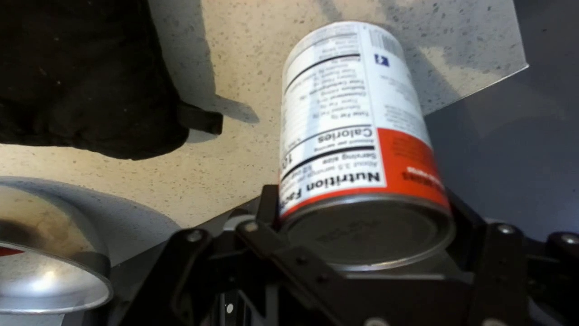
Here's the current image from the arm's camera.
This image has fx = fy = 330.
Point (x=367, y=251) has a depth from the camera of 152 millimeters.
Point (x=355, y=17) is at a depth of 195 millimeters.
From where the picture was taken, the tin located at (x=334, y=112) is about 139 millimeters away.
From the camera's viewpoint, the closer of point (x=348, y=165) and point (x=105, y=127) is point (x=348, y=165).
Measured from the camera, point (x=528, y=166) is 209 millimeters away.
